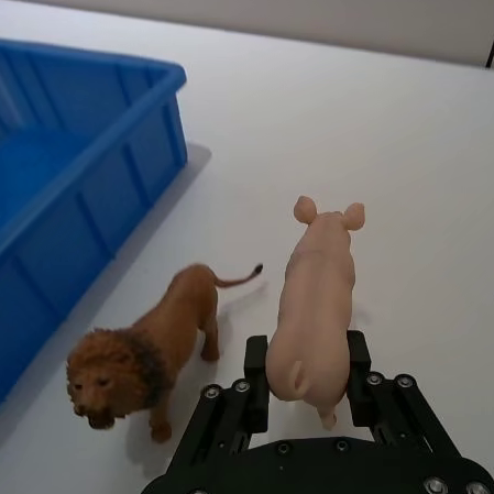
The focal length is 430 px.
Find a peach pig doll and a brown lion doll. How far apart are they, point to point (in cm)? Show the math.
Peach pig doll: at (315, 299), depth ≈ 16.2 cm
Brown lion doll: at (153, 347), depth ≈ 16.3 cm
Offset in the image plane ≈ 6.4 cm
Depth offset = 16.3 − 16.2 = 0.1 cm
Total distance = √(offset in the image plane² + depth offset²) = √(6.4² + 0.1²) = 6.4 cm
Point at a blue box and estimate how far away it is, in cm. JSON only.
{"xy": [109, 184], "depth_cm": 24.5}
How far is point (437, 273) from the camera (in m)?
0.261
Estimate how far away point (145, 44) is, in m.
0.480
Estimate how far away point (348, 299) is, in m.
0.169
